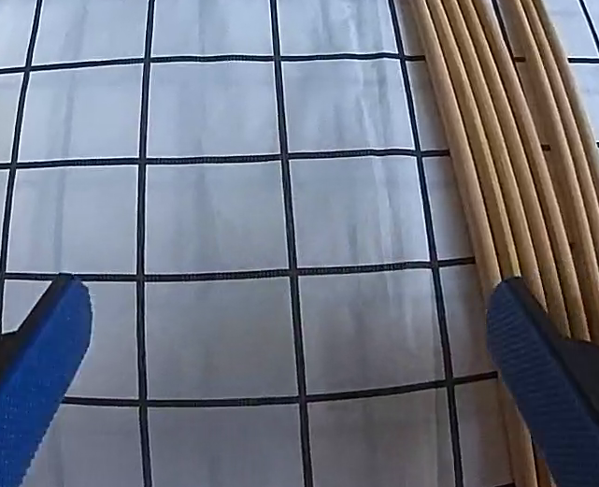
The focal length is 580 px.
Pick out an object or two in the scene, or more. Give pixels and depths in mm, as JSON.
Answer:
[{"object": "checked cloth", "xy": [245, 82], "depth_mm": 195}]

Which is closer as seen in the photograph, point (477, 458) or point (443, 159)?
point (477, 458)

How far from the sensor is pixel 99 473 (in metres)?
0.158

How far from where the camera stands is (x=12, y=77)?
7.41 inches

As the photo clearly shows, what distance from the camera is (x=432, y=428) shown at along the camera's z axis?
0.561 feet

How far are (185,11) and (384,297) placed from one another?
0.416 feet

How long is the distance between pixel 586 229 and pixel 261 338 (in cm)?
11.8

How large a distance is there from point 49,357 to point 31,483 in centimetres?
8.8

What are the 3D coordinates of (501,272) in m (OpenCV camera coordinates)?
(0.066, 0.011, 0.182)

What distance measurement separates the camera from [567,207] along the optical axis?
19.1 cm

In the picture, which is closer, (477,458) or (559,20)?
(477,458)

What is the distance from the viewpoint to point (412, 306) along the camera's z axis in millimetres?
180

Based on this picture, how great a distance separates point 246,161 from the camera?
0.187 meters

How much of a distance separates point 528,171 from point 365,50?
0.075 meters

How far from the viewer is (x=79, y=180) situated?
18.1cm

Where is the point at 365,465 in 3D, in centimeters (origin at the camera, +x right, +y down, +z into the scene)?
(2.0, 6.9, 16.6)

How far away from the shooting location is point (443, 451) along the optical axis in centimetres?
16.9
